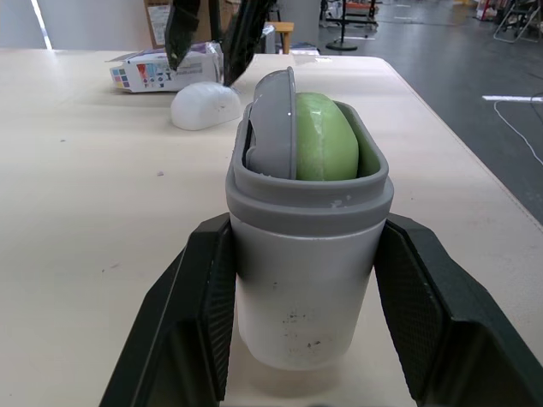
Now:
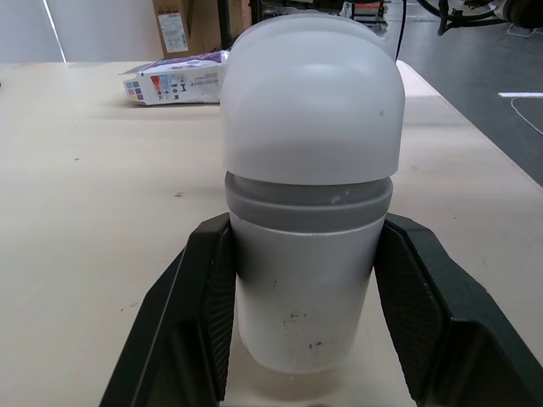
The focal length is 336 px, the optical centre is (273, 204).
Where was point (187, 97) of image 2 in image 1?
[172, 85]
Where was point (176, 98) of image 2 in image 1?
[162, 87]
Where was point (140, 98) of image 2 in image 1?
[126, 86]
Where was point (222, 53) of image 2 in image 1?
[207, 44]
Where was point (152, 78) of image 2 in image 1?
[139, 66]
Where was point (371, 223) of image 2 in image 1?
on the gripper
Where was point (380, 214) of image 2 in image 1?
on the gripper
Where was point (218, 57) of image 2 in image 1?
[203, 48]
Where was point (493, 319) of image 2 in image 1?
on the gripper
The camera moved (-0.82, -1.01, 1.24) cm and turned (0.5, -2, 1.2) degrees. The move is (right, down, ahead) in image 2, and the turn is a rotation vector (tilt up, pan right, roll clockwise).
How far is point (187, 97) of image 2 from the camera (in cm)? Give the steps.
Same point in image 1: (172, 85)
Lens distortion: small
With the camera's turn undone = (172, 85) rotated by (-0.5, 2, -1.2) degrees = (183, 91)
Parallax in y = 91 - 97 = -6 px, too small to triangulate
Estimated depth ≈ 36.1 cm
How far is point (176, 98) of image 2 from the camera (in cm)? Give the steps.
Same point in image 1: (162, 87)
Lens distortion: small
With the camera's turn undone = (162, 87) rotated by (-0.5, 2, -1.2) degrees = (173, 94)
Parallax in y = 94 - 98 = -4 px, too small to triangulate
Estimated depth ≈ 36.3 cm
